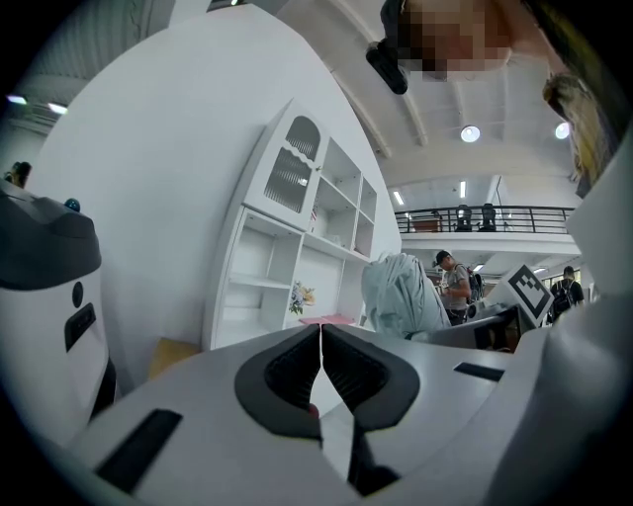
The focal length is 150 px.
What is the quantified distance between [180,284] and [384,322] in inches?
28.69

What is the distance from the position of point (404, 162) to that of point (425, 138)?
3.870ft

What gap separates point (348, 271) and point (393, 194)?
555.3 cm

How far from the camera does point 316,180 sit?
67.6 cm

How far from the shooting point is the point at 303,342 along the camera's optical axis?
3.33 inches

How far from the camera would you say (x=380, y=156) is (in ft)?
16.675

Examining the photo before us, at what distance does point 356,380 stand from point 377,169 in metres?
2.291

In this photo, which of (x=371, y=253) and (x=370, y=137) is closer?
(x=371, y=253)

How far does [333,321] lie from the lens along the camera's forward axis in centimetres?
99.4

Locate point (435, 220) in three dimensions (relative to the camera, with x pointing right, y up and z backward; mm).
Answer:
(3665, 984, -3914)

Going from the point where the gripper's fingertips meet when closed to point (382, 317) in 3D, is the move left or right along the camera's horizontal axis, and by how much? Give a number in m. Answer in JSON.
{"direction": "right", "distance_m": 0.060}

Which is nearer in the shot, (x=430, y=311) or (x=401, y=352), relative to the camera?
(x=401, y=352)

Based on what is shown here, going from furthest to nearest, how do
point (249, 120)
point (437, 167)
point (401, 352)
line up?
point (437, 167) → point (249, 120) → point (401, 352)

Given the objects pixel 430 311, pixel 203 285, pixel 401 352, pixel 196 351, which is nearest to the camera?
pixel 401 352

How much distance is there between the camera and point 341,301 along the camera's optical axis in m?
1.194

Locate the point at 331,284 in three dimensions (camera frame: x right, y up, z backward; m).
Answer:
(0.111, -0.254, -1.175)

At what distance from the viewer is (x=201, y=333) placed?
526mm

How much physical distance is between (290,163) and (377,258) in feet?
5.270

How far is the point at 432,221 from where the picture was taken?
3985mm

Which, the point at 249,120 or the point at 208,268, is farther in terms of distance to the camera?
the point at 249,120

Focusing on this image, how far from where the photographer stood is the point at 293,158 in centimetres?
57.5

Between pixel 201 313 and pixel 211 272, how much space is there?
195mm

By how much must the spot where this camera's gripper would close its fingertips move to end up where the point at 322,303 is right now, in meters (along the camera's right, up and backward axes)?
(0.030, -0.340, -0.993)

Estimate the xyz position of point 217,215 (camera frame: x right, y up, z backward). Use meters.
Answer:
(-0.451, 0.164, -0.588)

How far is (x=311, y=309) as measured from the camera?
1.014 meters

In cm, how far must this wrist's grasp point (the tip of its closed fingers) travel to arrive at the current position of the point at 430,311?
10.6

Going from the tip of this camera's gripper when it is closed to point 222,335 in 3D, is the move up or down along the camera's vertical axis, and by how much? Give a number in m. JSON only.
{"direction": "down", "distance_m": 0.265}
